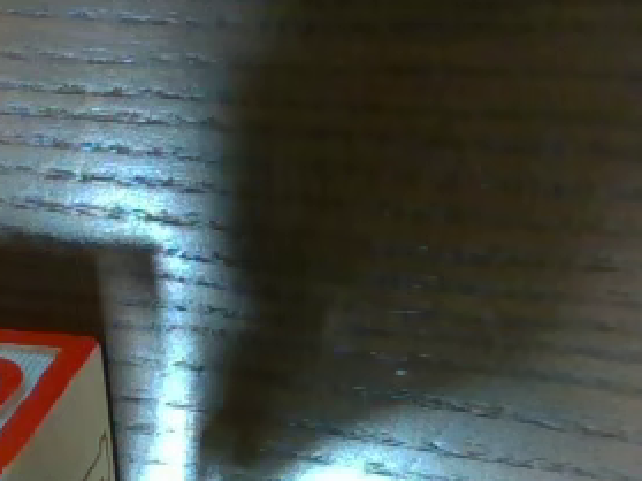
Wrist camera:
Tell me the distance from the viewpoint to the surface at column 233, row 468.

9.7 cm

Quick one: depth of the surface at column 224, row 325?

9.0 cm

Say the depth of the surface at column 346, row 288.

8.7 cm

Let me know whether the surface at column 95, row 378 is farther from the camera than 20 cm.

no

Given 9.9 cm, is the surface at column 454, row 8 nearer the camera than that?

yes

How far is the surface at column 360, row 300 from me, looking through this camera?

8.7 cm

